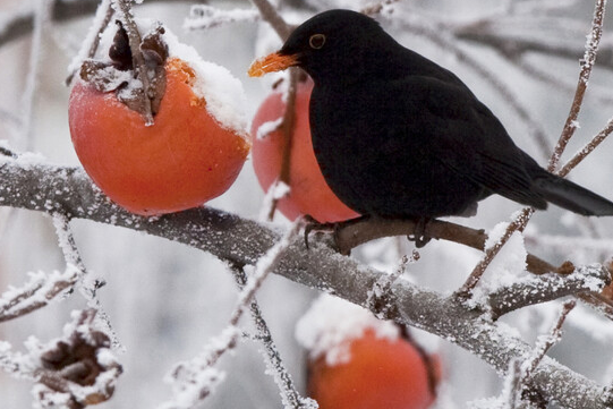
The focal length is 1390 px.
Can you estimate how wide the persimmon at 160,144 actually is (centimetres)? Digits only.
8.7

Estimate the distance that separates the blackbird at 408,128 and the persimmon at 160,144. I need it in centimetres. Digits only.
15.5

